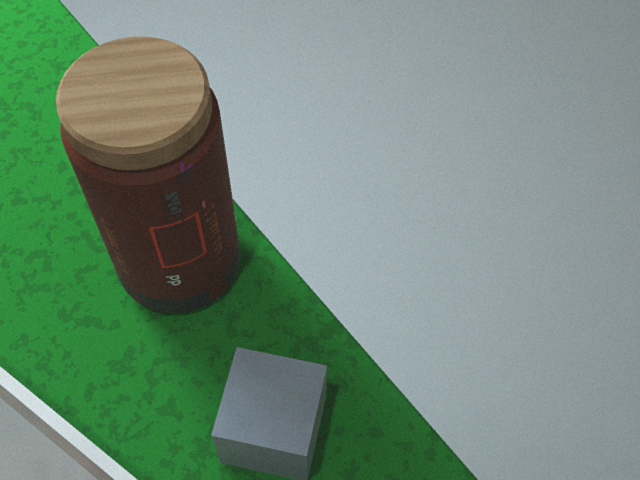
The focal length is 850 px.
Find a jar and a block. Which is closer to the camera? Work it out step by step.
Jar: at (153, 169), depth ~ 35.4 cm
Block: at (270, 414), depth ~ 39.2 cm
Compare the depths: 35.4 < 39.2
Answer: jar
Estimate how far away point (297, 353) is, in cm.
45.5
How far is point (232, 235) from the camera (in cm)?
44.2
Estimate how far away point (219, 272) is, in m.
0.447
